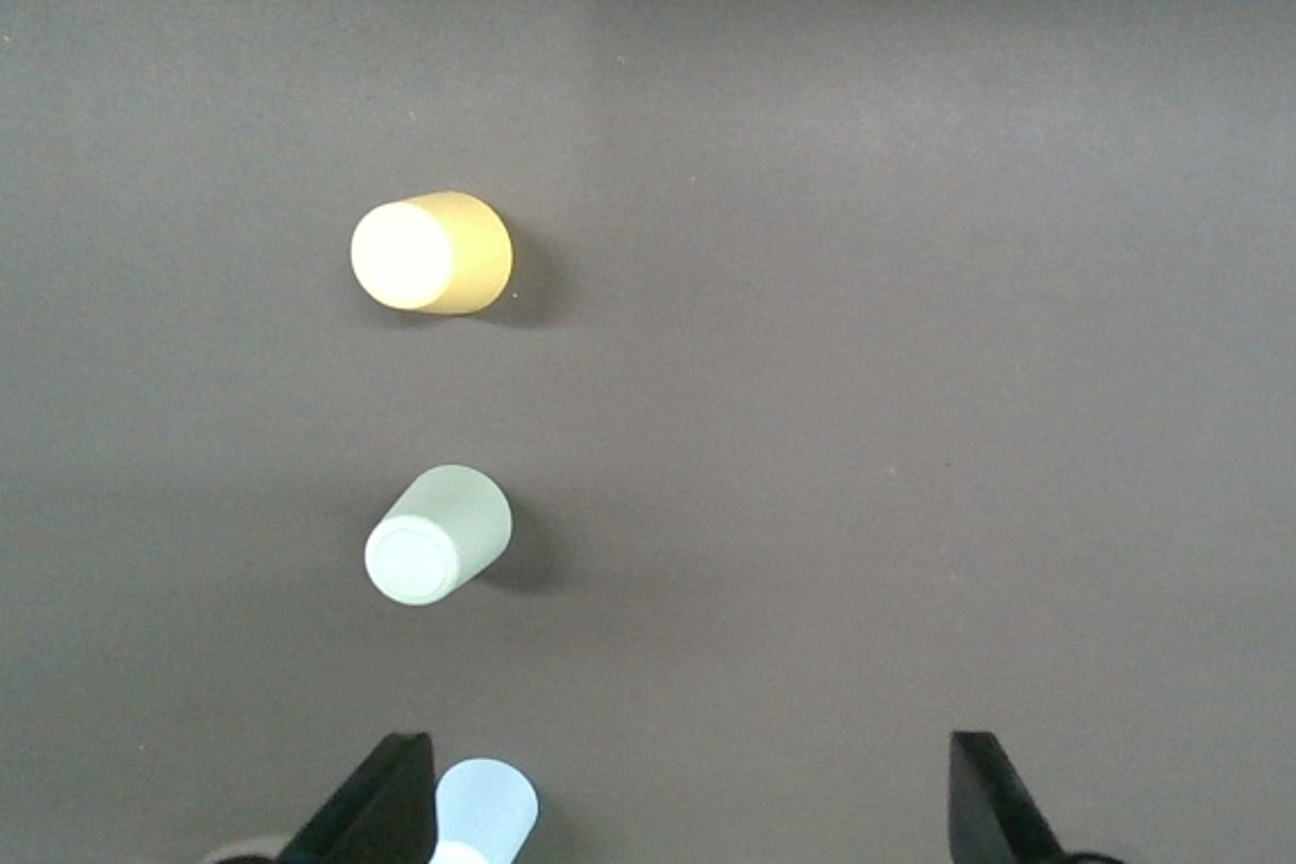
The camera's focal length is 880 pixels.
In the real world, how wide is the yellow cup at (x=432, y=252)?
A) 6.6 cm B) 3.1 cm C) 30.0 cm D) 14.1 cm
A

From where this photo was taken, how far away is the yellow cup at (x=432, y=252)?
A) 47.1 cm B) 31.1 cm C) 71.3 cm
A

